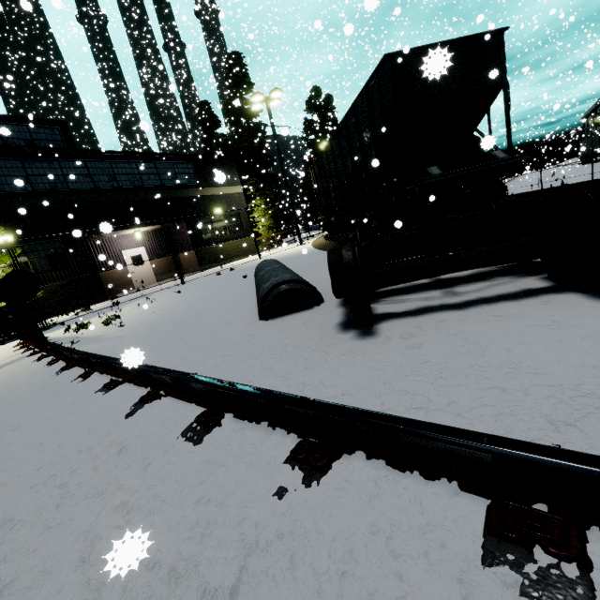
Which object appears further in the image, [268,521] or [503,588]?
[268,521]

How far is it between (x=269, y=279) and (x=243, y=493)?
4.06m

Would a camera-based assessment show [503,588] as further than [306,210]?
No

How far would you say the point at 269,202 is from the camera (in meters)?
28.0

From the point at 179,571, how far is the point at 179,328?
15.4 feet

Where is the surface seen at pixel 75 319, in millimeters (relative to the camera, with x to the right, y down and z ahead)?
(-8432, 722, 11266)

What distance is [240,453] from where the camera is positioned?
64.3 inches

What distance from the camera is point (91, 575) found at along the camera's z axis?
1.17 meters

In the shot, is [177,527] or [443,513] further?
[177,527]

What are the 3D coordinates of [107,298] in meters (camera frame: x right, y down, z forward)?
(-10.41, -0.08, 16.20)

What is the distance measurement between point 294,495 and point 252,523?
194 mm

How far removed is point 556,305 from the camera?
2.66 meters

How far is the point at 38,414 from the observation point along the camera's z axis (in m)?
2.85

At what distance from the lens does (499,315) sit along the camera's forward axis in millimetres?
2721

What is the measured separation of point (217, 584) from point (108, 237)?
825 inches

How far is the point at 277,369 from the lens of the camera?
8.29ft

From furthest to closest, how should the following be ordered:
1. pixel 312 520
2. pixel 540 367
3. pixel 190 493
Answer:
pixel 540 367, pixel 190 493, pixel 312 520

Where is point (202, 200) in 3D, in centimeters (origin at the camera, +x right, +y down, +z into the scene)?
(-685, -705, 2117)

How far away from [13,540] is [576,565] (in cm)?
223

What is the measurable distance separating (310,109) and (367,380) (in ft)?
132

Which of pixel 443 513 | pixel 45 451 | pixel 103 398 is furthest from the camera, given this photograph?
pixel 103 398

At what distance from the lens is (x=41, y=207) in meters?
14.2

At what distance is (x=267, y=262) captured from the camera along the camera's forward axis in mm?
8227
